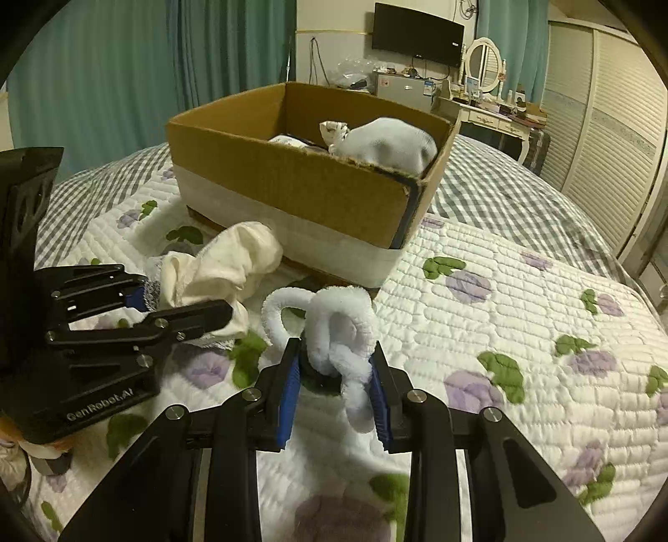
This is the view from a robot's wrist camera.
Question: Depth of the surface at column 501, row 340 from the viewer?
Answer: Approx. 16.0 cm

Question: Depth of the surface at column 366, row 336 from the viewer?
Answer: Approx. 9.3 cm

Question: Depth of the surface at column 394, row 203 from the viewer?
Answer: Approx. 12.4 cm

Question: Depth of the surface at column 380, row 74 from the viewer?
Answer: Approx. 120.9 cm

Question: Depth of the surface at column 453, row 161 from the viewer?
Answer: Approx. 35.5 cm

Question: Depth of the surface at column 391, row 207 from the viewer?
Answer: Approx. 12.6 cm

